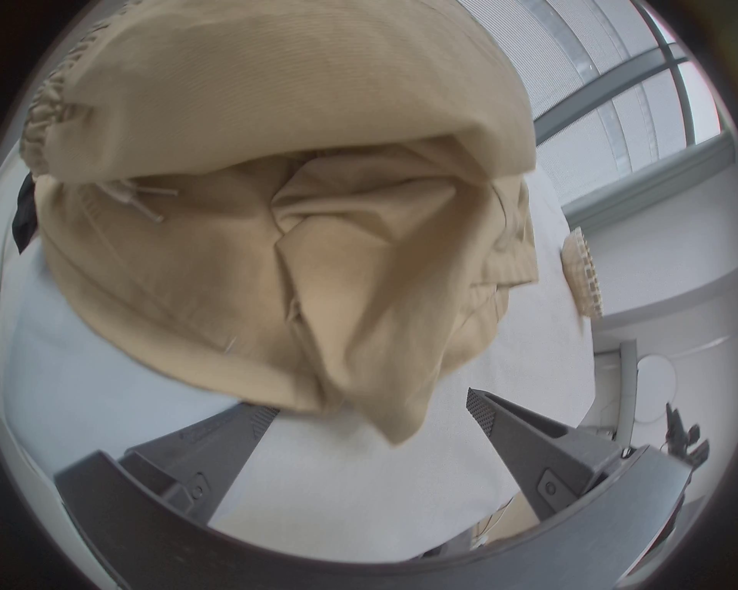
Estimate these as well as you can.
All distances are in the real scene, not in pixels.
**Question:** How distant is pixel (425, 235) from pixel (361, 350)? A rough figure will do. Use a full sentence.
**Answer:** The real-world distance between pixel (361, 350) and pixel (425, 235) is approximately 2 inches.

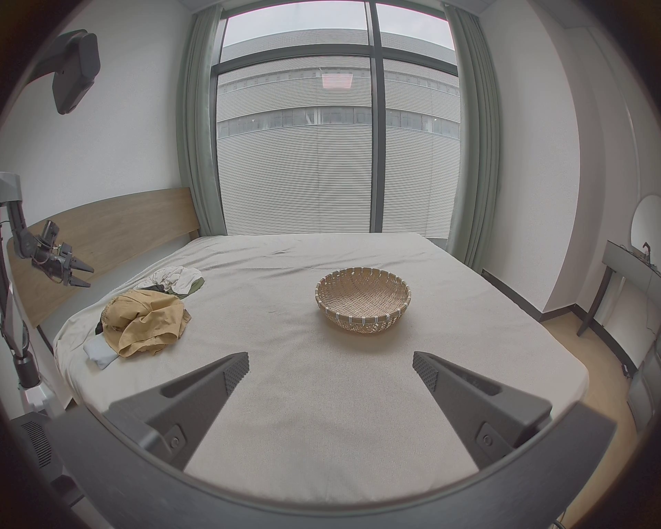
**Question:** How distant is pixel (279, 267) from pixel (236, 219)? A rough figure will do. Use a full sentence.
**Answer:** The real-world distance between pixel (236, 219) and pixel (279, 267) is approximately 40 inches.

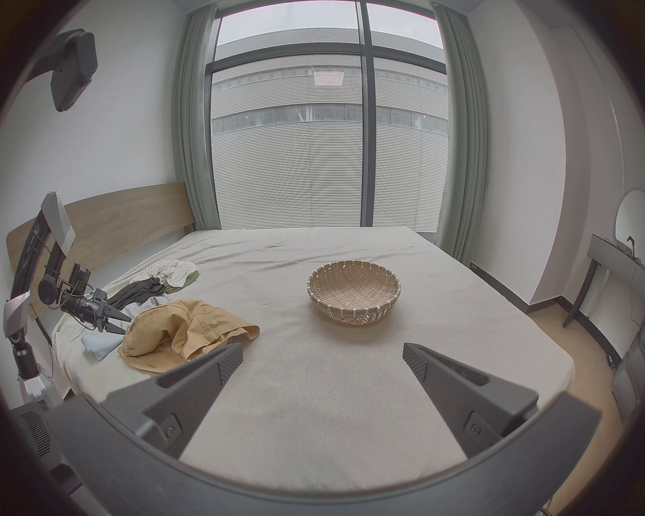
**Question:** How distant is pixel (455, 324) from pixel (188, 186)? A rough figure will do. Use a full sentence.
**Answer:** The real-world distance between pixel (188, 186) and pixel (455, 324) is approximately 77 inches.

